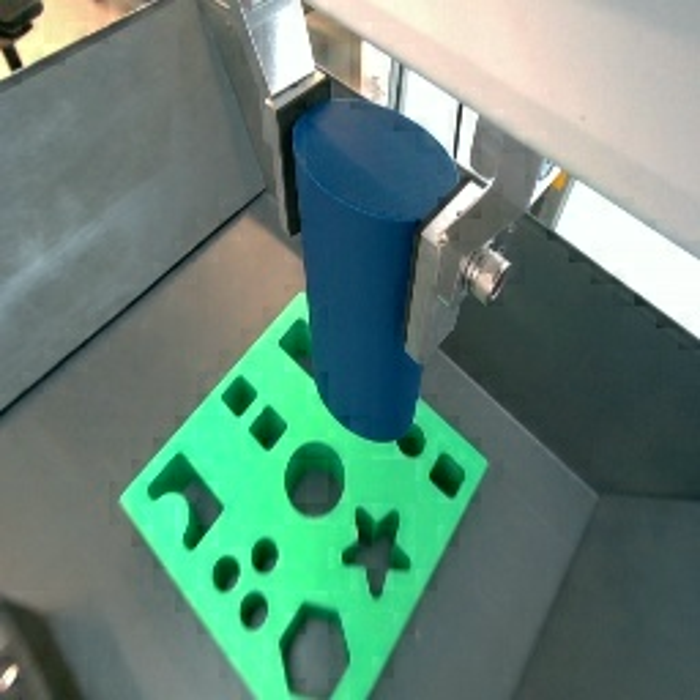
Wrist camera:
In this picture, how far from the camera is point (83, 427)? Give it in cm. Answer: Approximately 44.1 cm
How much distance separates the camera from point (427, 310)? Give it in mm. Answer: Approximately 129 mm
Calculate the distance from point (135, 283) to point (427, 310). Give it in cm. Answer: Approximately 47.2 cm
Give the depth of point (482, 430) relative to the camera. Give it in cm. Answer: Approximately 45.1 cm
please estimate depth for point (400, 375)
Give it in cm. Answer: Approximately 16.9 cm
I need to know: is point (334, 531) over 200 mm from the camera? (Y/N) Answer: Y
